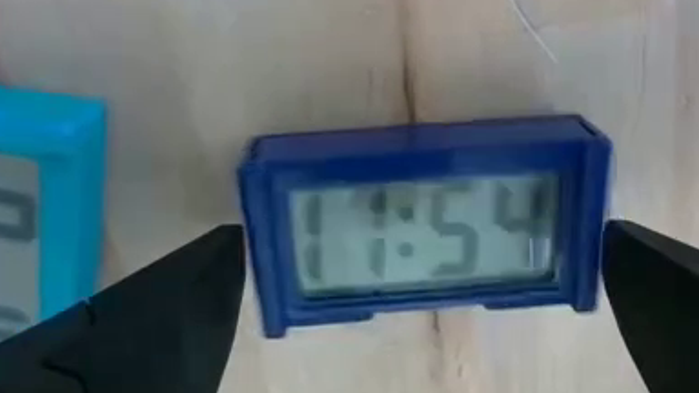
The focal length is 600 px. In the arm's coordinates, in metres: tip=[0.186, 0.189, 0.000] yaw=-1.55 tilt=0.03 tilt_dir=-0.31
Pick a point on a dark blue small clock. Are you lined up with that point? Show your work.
Dark blue small clock: pixel (421, 250)
Spot straight below the gripper: (438, 254)
Error right in the image ≈ -0.003 m
Error up in the image ≈ 0.002 m
Image right, in the arm's axes = (cos(yaw), sin(yaw)) = (cos(-1.55), sin(-1.55)) = (0.021, -1.000)
Image up, in the arm's axes = (-sin(yaw), cos(yaw)) = (1.000, 0.021)
Move = error right × image right + error up × image up = -0.003 × (0.021, -1.000) + 0.002 × (1.000, 0.021) = (0.002, 0.003) m
Goal = tip + move = (0.186, 0.189) + (0.002, 0.003) = (0.188, 0.192) m
Length of the move = √(0.002² + 0.003²) = 0.004 m
Lined up (within 0.02 m)? 0.004 < 0.02, so yes
